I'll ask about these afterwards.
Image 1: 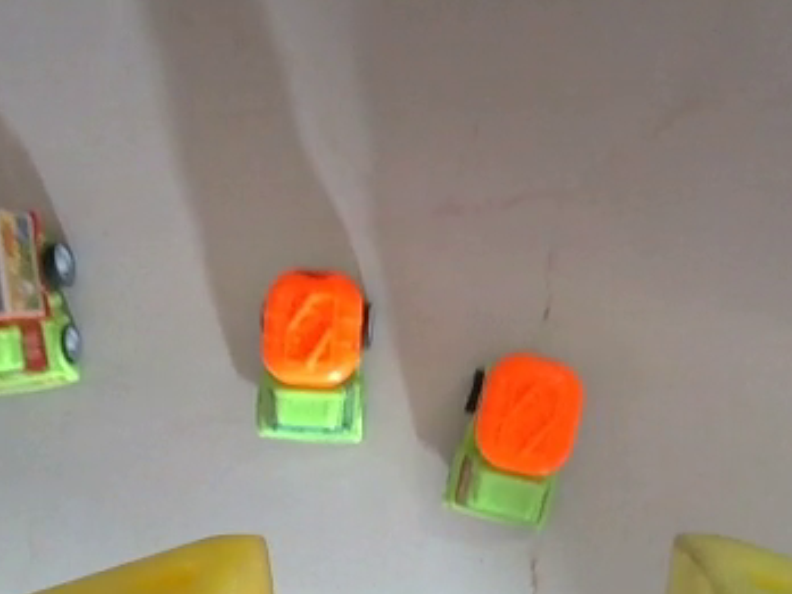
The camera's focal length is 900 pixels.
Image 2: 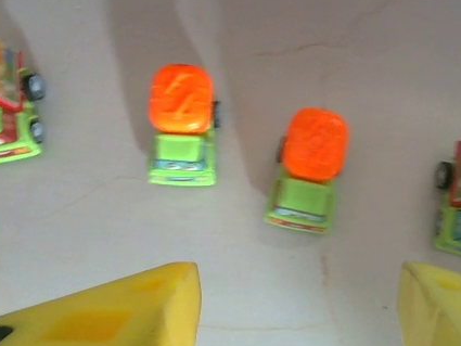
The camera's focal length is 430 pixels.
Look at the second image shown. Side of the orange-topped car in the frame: right.
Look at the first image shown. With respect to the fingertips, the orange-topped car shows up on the right side of the frame.
